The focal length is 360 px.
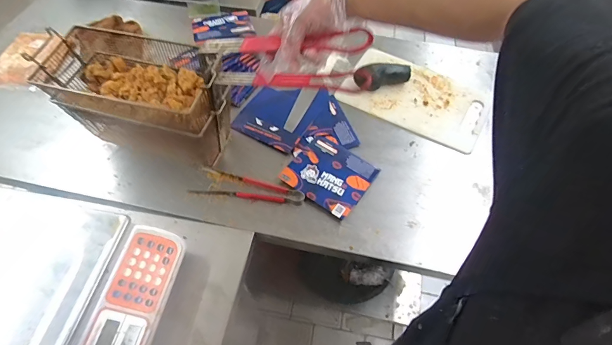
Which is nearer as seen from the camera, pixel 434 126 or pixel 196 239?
pixel 196 239

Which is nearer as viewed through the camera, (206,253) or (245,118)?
(206,253)

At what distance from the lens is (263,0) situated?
2.015m

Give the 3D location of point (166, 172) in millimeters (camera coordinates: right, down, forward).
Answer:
(-303, 1, 772)

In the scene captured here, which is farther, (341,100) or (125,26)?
(125,26)

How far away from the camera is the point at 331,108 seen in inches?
34.54

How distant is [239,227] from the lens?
72.0cm

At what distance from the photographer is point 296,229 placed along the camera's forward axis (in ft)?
2.344

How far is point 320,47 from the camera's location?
19.41 inches

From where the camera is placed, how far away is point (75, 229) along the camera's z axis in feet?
1.924

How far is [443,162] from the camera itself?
81.6 centimetres

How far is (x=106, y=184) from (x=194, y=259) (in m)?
0.274

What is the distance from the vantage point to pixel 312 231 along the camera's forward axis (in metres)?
0.710

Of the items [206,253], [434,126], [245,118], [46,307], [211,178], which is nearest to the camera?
[46,307]

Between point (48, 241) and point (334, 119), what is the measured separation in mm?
616

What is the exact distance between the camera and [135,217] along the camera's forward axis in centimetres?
70.5

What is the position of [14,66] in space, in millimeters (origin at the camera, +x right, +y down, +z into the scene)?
(-764, -277, 934)

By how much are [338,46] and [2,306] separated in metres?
0.621

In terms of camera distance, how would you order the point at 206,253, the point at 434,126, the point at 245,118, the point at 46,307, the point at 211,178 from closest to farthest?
1. the point at 46,307
2. the point at 206,253
3. the point at 211,178
4. the point at 434,126
5. the point at 245,118

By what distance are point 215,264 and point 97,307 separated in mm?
201

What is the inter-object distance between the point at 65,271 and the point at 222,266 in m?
0.249

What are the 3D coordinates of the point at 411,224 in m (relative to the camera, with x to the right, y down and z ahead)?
(0.218, 0.107, 0.735)

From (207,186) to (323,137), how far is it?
0.287m
